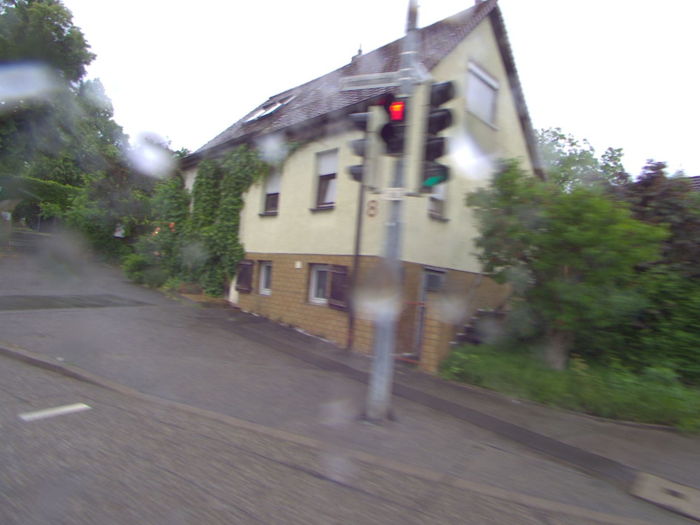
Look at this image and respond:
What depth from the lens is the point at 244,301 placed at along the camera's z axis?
10.9 meters

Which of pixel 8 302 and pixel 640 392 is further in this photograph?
pixel 8 302

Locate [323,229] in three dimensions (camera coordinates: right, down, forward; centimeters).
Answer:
(-54, -66, 891)

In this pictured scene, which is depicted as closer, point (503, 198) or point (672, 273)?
point (503, 198)

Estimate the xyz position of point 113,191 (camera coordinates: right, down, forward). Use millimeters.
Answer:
(-9665, -2780, 17528)

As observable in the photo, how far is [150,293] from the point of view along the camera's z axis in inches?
462

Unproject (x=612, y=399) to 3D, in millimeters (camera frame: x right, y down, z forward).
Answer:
(3582, 1803, 5920)

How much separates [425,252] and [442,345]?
7.59 ft

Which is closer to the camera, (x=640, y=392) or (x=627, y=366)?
(x=640, y=392)

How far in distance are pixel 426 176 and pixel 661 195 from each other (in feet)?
20.6

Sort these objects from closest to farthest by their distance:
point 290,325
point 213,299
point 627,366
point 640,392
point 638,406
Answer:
point 638,406 < point 640,392 < point 627,366 < point 290,325 < point 213,299

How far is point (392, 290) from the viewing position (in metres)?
4.37

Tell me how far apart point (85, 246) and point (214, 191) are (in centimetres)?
1104

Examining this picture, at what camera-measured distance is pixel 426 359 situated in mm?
6972

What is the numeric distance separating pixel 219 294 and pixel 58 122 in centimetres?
1472

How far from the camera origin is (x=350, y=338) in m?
7.95

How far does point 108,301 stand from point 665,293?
10.8 meters

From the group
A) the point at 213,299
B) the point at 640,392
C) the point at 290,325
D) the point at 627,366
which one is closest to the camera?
the point at 640,392

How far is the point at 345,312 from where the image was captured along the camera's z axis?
27.0 feet

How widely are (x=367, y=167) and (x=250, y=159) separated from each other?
716 cm

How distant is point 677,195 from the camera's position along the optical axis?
825cm

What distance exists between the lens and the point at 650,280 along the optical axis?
6684 millimetres

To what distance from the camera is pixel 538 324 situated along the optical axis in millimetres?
8822
